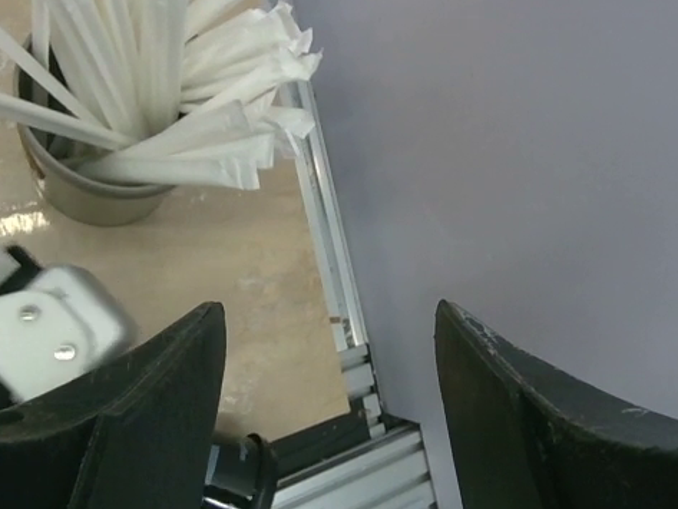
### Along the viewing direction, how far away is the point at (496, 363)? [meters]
0.099 m

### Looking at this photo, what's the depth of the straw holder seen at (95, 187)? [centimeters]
28.9 cm

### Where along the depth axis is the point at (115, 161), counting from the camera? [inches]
12.2 in

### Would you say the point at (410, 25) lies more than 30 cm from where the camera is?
yep

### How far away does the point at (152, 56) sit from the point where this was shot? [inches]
11.0 in

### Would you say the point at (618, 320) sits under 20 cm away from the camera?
nope

